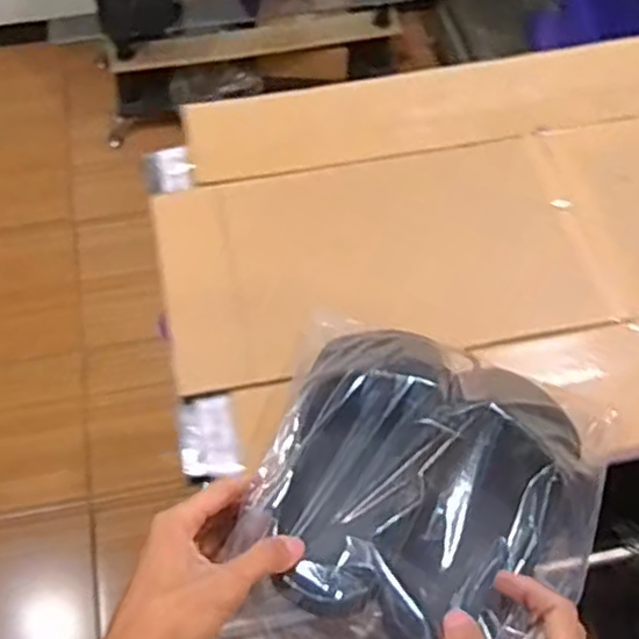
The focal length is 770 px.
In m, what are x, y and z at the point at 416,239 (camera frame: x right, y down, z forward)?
(0.098, -0.079, 0.791)

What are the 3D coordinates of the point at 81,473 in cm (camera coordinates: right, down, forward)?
(-52.2, 33.9, 167.0)

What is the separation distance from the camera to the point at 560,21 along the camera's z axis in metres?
1.770

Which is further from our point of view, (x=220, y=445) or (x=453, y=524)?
(x=220, y=445)

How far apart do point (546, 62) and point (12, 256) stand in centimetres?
142.4

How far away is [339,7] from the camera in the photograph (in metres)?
2.146

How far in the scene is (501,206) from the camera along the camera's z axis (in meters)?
0.812

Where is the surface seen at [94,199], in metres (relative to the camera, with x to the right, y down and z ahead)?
(-0.598, -0.317, 2.069)

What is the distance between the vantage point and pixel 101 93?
7.298 ft

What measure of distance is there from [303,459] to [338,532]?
57 mm

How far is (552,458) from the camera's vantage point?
538mm

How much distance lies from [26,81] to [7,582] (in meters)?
1.435

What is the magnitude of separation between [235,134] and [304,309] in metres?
0.247

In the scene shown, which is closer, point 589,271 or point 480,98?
point 589,271

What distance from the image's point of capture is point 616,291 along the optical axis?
0.771 meters

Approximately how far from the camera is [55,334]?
1874mm

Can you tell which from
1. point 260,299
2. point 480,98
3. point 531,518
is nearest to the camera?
point 531,518

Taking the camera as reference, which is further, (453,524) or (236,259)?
(236,259)

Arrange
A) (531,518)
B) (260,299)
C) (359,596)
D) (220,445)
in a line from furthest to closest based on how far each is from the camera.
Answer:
(260,299)
(220,445)
(531,518)
(359,596)

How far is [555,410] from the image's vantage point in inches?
23.75

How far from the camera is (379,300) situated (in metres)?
0.764

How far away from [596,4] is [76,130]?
136.7cm

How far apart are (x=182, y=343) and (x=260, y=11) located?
68.29 inches
